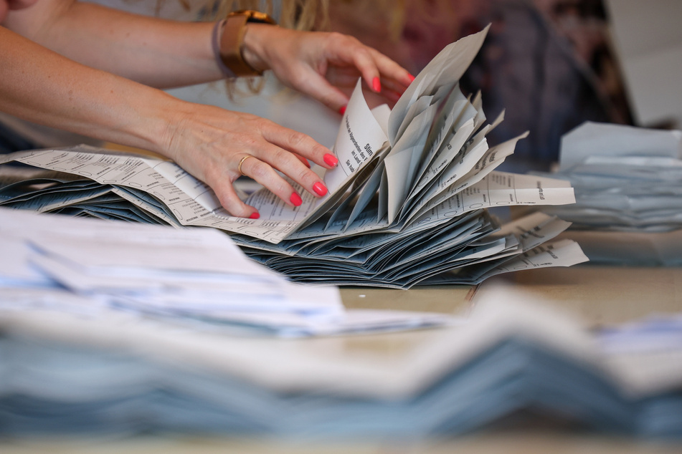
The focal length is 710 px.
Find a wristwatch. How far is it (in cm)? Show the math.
Pixel: (237, 39)
Endpoints: (233, 73), (245, 10)
Apparent size = sqrt((245 - 233)^2 + (73 - 10)^2) = 64 px
Real size ≈ 6.3 cm
Distance from the camera = focal length * real size / apparent size = 710 * 6.3 / 64 = 69.9 cm
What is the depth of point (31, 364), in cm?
30.8
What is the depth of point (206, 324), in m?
0.335
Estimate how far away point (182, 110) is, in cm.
55.0
